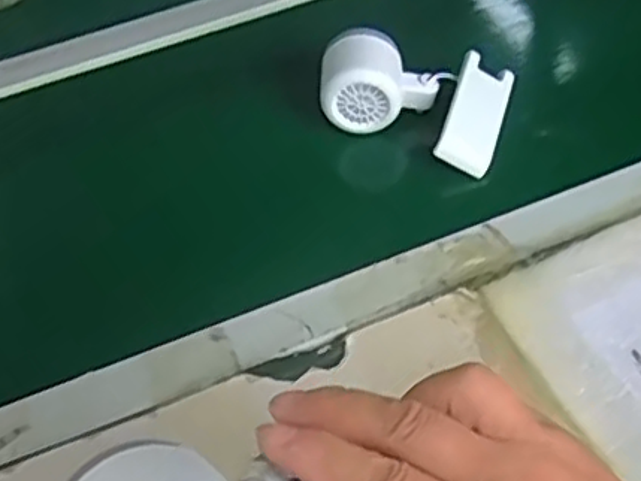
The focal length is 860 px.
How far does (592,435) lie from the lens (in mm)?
455

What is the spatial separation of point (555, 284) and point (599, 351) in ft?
0.17

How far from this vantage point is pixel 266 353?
524mm

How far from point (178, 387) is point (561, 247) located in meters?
0.25

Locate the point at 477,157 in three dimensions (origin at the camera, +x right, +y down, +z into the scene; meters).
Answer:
(0.108, -0.057, 0.591)

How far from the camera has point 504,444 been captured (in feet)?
0.88

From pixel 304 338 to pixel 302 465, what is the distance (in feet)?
0.84

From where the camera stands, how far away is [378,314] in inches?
20.80

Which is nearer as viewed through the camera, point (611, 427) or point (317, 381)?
point (611, 427)

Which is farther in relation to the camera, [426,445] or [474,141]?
[474,141]

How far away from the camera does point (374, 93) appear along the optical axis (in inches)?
24.11

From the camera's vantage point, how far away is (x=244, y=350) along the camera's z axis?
1.725 feet

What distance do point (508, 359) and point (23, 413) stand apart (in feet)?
0.93

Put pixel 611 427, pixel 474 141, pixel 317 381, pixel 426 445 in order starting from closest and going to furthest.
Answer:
pixel 426 445 → pixel 611 427 → pixel 317 381 → pixel 474 141

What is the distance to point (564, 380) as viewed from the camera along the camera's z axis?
0.48 metres

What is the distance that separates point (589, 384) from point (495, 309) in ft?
0.24

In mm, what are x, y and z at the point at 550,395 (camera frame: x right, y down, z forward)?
(130, 87, 475)

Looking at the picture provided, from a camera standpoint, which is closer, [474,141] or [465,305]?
[465,305]

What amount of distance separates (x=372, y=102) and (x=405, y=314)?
17.1cm

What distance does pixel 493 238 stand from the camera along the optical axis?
55.1 cm

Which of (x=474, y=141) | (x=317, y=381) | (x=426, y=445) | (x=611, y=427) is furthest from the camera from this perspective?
(x=474, y=141)

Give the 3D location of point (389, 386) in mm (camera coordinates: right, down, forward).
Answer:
(40, 86, 501)

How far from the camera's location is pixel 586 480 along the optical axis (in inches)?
10.54
